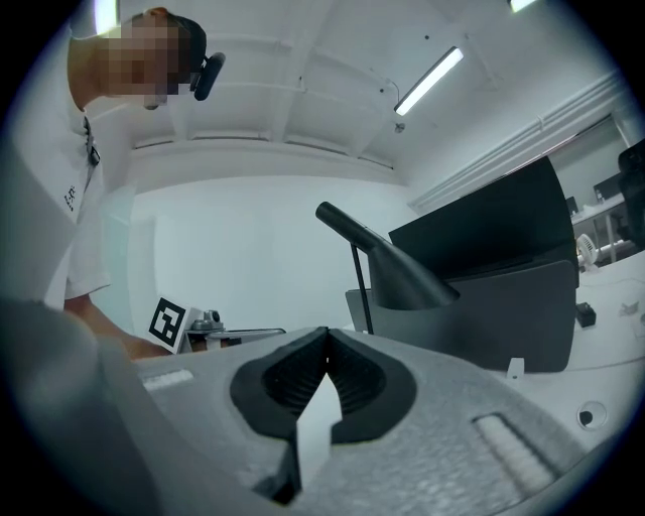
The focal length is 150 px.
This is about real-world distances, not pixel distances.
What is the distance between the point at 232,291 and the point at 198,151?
2.253 meters

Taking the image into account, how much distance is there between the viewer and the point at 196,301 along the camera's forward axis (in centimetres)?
118.0

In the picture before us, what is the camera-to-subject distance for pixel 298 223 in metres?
1.776

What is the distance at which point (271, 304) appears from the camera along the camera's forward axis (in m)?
1.440

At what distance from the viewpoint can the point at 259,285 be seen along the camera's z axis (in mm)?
1443

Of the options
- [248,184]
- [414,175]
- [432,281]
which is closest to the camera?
[432,281]

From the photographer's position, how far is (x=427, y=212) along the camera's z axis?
291.3 cm

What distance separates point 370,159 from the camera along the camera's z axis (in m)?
2.963

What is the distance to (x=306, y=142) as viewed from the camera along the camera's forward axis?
7.783ft

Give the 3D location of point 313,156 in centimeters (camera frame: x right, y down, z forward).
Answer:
(-18.4, -175.6, 244.0)

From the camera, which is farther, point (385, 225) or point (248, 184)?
point (385, 225)

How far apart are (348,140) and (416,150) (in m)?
1.519

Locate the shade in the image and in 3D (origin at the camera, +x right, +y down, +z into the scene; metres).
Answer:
[403,278], at (0.120, 0.036, 0.215)

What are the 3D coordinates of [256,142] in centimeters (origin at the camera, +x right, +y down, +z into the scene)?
(-110.2, -183.3, 203.0)

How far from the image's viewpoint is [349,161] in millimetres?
2729

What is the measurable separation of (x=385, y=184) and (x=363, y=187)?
2.162 ft

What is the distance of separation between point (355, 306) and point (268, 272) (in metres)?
1.061

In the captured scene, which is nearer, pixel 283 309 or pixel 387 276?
pixel 387 276
